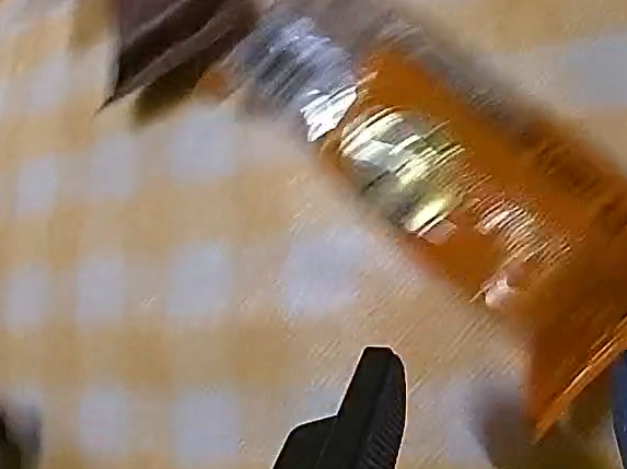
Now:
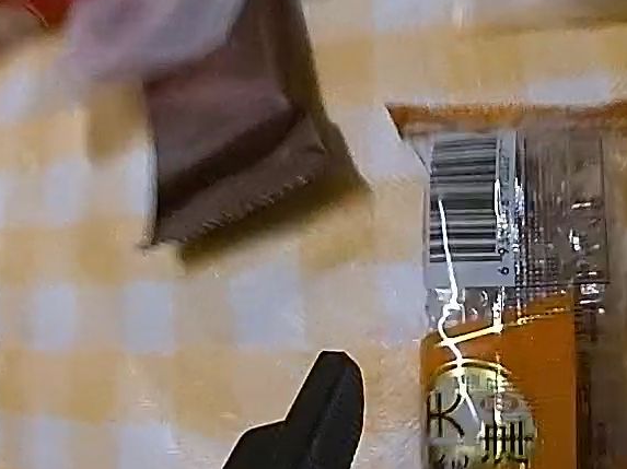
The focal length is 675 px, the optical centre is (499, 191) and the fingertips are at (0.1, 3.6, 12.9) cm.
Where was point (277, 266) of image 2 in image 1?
[213, 113]
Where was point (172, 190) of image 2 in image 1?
[129, 58]
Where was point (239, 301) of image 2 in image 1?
[181, 146]
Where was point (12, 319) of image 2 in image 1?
[2, 196]
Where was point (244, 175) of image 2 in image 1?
[188, 39]
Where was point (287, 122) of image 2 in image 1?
out of view
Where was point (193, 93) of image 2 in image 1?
out of view
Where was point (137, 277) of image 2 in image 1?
[101, 139]
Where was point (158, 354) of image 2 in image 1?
[115, 203]
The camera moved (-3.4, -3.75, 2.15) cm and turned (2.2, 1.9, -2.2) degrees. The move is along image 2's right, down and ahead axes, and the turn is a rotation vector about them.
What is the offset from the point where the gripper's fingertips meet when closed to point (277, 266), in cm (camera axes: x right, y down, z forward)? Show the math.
Same point in image 1: (213, 113)
Lens distortion: too large to triangulate
Estimated depth ≈ 15.6 cm
Right of the camera ≈ -5.4 cm
Down from the camera ≈ 1.8 cm
Offset = (right, down, depth) - fingertips = (-5.4, 1.8, 15.6) - (0.1, 3.6, 12.9) = (-5.5, -1.8, 2.7) cm
Between the fingers? no
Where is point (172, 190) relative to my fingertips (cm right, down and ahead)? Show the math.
Same point in image 1: (129, 58)
Lens distortion: too large to triangulate
Estimated depth ≈ 15.5 cm
Right of the camera ≈ -8.2 cm
Down from the camera ≈ 0.0 cm
Offset = (right, down, depth) - fingertips = (-8.2, 0.0, 15.5) - (0.1, 3.6, 12.9) = (-8.3, -3.6, 2.6) cm
Between the fingers? no
